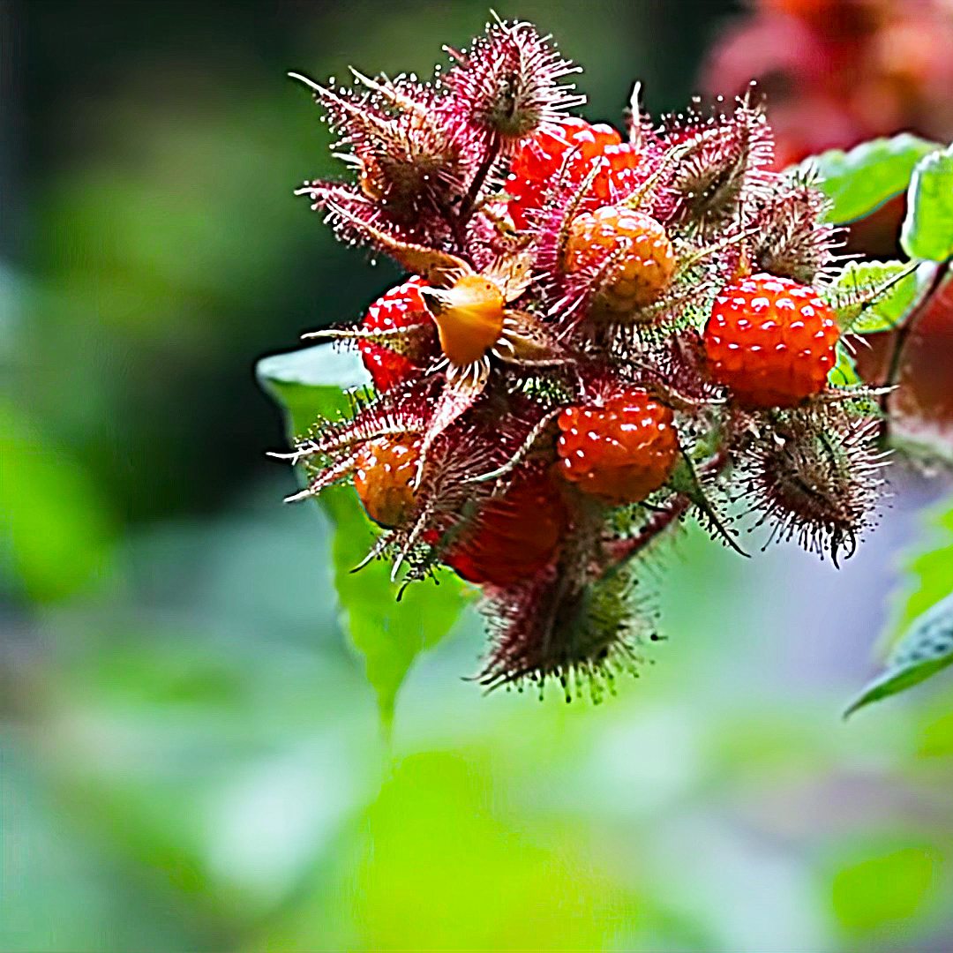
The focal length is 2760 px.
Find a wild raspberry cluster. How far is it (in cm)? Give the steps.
Location: (581, 348)
Edge pixels: (460, 53), (648, 633)
Size in pixels = √((648 - 460)² + (633 - 53)²) = 610 px
Real size ≈ 4.9 cm
Depth = focal length · real size / size in pixels = 2760 · 4.9 / 610 = 22.2 cm
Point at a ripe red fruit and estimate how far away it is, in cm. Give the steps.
Location: (771, 341)
Edge pixels: (717, 299), (826, 384)
Size in pixels = √((826 - 717)² + (384 - 299)²) = 138 px
Real size ≈ 1.1 cm
Depth = focal length · real size / size in pixels = 2760 · 1.1 / 138 = 22.0 cm
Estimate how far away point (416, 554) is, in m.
0.219
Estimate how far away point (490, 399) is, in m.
0.215
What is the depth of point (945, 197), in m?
0.233
